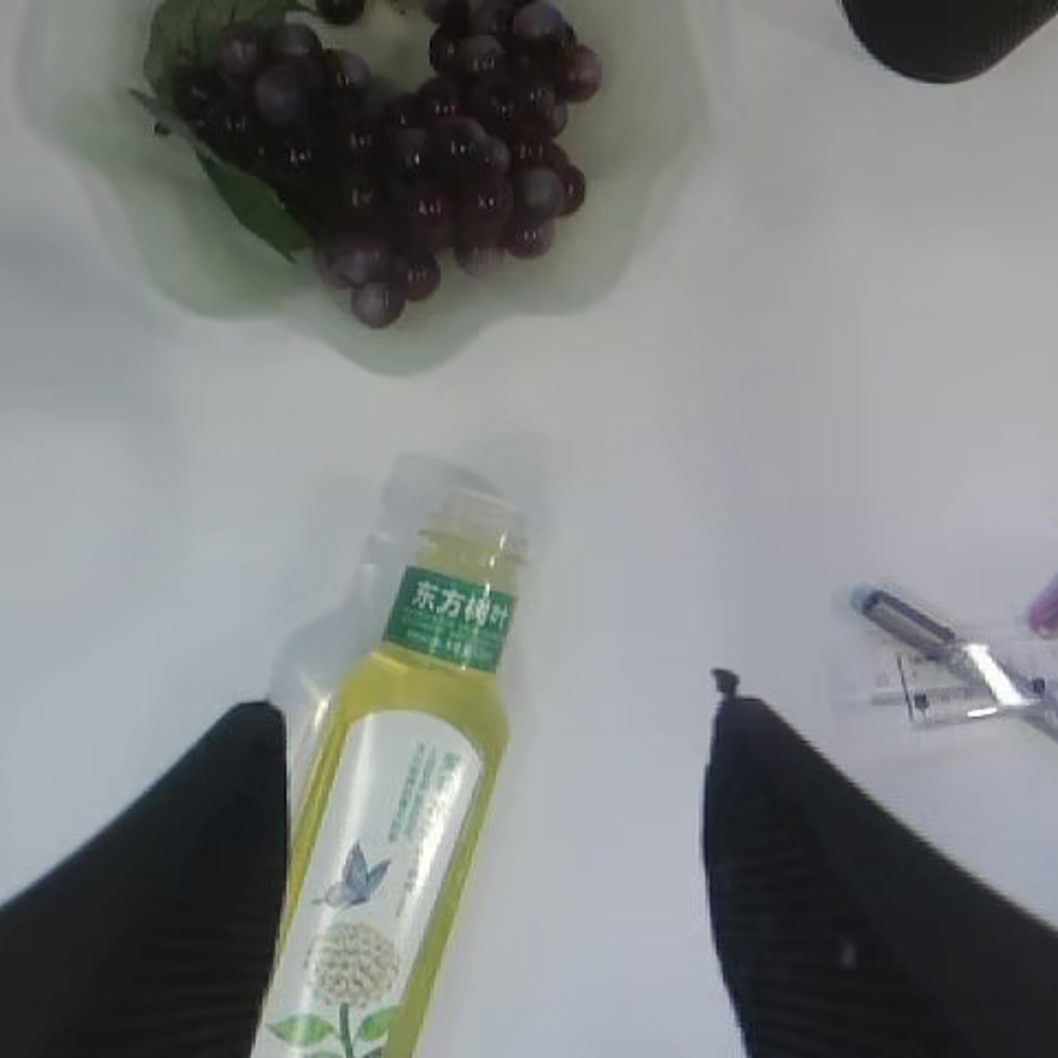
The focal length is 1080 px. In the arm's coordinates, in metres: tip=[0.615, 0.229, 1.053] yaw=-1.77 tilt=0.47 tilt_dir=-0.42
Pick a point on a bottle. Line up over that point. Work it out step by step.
Bottle: at (413, 743)
Where the gripper would land: (409, 654)
Error right in the image ≈ 0.001 m
Error up in the image ≈ -0.027 m
Image right, in the arm's axes = (cos(yaw), sin(yaw)) = (cos(-1.77), sin(-1.77)) = (-0.198, -0.980)
Image up, in the arm's axes = (-sin(yaw), cos(yaw)) = (0.980, -0.198)
Move = error right * image right + error up * image up = 0.001 * (-0.198, -0.980) + (-0.027) * (0.980, -0.198) = (-0.027, 0.004) m
Goal = tip + move = (0.615, 0.229) + (-0.027, 0.004) = (0.588, 0.233) m
Distance to move = sqrt((-0.027)^2 + 0.004^2) = 0.027 m
Already lined up (within 0.02 m)? 0.027 >= 0.02, so no
